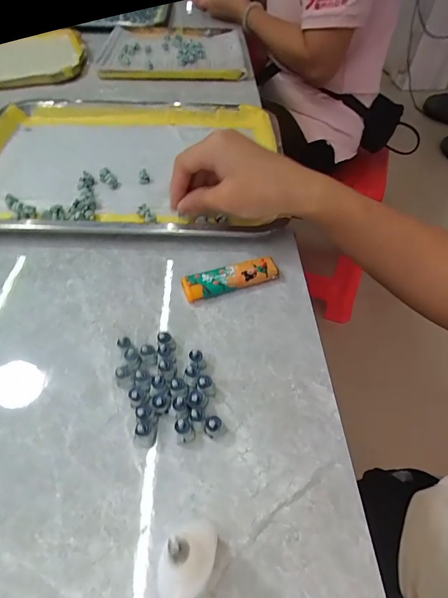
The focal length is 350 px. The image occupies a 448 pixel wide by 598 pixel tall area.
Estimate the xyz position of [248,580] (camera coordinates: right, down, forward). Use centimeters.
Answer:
(1.2, 13.5, 17.0)

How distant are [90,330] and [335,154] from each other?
2.656 ft

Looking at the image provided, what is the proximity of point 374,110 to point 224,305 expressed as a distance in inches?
32.80

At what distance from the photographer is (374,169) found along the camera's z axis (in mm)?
1017

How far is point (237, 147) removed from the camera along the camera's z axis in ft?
0.89

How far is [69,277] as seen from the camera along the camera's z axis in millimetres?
292

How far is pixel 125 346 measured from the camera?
240 mm

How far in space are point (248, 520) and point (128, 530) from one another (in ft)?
0.20

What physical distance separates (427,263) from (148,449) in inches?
9.67

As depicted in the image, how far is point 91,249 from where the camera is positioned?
31.2 centimetres

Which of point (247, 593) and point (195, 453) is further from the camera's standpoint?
point (195, 453)

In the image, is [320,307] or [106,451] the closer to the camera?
[106,451]

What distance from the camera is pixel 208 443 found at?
21.1cm

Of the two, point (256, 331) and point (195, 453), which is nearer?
point (195, 453)

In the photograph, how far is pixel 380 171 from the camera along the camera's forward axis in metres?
1.03

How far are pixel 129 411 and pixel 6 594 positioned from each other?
0.10 meters

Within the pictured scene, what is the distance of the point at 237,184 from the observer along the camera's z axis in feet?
0.89

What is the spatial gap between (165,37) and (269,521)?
771 mm

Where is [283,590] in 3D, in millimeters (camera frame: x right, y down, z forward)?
(28, 138, 168)

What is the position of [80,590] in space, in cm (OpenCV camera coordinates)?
(-6.8, 13.7, 16.7)

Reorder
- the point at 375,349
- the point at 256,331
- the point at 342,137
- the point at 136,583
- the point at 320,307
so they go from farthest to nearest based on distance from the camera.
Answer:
the point at 320,307, the point at 375,349, the point at 342,137, the point at 256,331, the point at 136,583

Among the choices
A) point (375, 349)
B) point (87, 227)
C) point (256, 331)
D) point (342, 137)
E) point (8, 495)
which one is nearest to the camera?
point (8, 495)

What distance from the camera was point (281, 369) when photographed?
0.797 feet
